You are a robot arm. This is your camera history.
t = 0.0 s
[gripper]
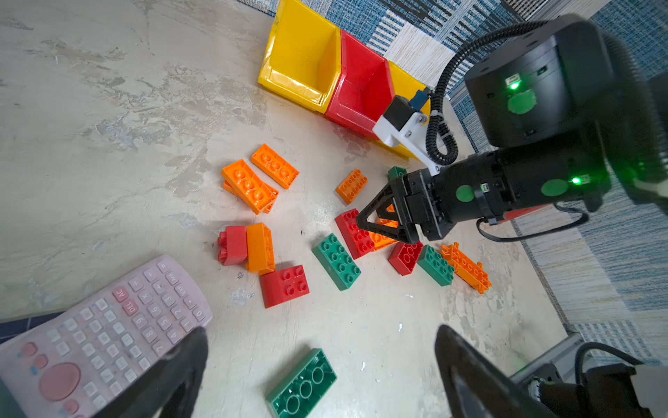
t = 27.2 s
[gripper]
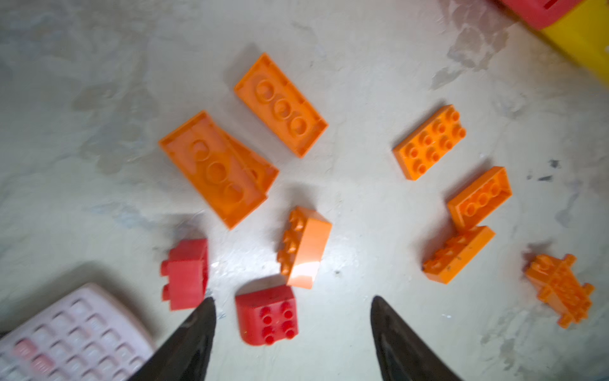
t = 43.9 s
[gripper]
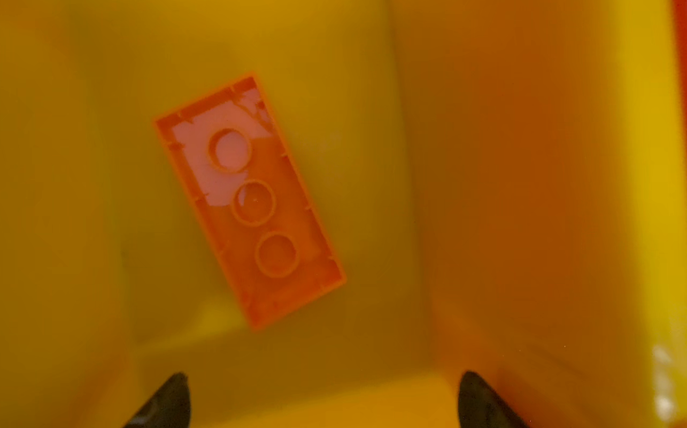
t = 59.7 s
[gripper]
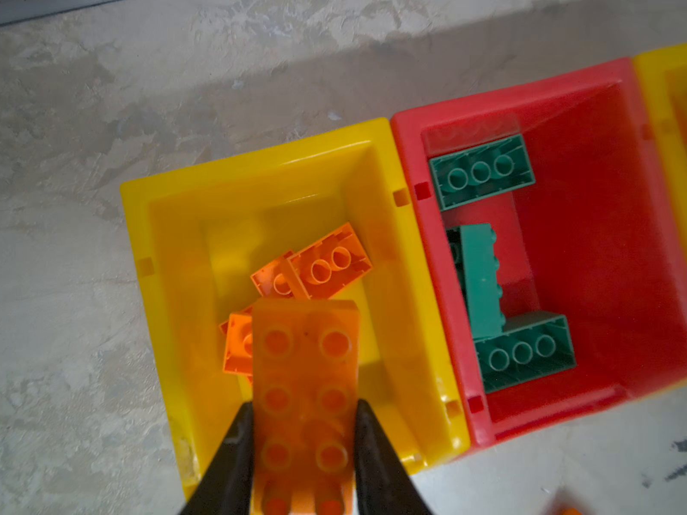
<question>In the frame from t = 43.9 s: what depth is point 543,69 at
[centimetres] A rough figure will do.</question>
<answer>I'd say 6 centimetres.</answer>
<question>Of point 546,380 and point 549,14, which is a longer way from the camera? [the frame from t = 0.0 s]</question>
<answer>The more distant is point 549,14.</answer>
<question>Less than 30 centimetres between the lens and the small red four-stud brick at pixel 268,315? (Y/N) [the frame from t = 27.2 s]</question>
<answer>Y.</answer>
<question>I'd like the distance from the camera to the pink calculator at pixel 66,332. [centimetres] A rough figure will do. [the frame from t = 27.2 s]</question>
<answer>Roughly 13 centimetres.</answer>
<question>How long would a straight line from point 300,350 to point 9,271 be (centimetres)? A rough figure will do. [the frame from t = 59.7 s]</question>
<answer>Estimated: 22 centimetres.</answer>
